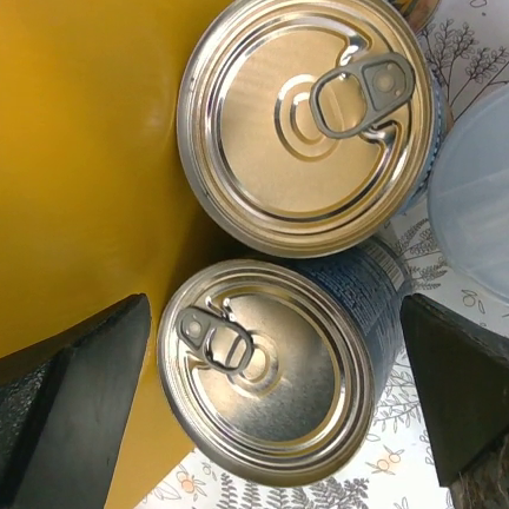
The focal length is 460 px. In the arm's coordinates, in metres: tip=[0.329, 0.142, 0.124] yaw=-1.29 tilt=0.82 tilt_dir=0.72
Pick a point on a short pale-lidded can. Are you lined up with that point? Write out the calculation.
Short pale-lidded can: at (278, 351)
Spot straight below the gripper: (287, 299)
Offset right in the image ≈ -0.005 m
Offset up in the image ≈ -0.019 m
Image right, in the arm's axes = (cos(yaw), sin(yaw)) = (cos(-1.29), sin(-1.29)) = (0.277, -0.961)
Image up, in the arm's axes = (-sin(yaw), cos(yaw)) = (0.961, 0.277)
Move = offset right × image right + offset up × image up = -0.005 × (0.277, -0.961) + (-0.019) × (0.961, 0.277) = (-0.020, 0.000) m
Goal = tip + move = (0.329, 0.142) + (-0.020, 0.000) = (0.309, 0.142) m
Length of the move = √((-0.020)² + 0.000²) = 0.02000 m
Lined up (within 0.02 m)? 0.02000 ≥ 0.02, so no
